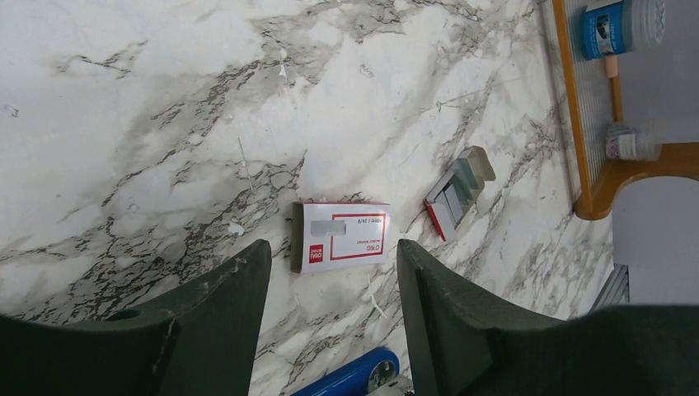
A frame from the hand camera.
Prompt: Does the spot at pixel (483,249) appear closer to the camera than the spot at pixel (580,276) in this picture?
Response: yes

Prompt: Guess how far the spot at pixel (238,36) is from the lens. In centimetres, please.
Response: 17.3 centimetres

Prompt: Estimate the distance from the camera to the spot at pixel (593,173). In centimetres, please.
Response: 52.0 centimetres

Prompt: Is the spot at pixel (670,167) farther from the camera than the spot at pixel (228,247)?
Response: yes

Prompt: How far is the spot at pixel (35,203) from me, looking through this camera? In centimetres, please.
Response: 12.8 centimetres

Prompt: need distance the spot at pixel (483,249) to the spot at pixel (580,276)
In centimetres, please.
Response: 31.5 centimetres

Prompt: Distance from the spot at pixel (238,36) to the spot at pixel (593,173)? In centimetres, please.
Response: 53.9 centimetres

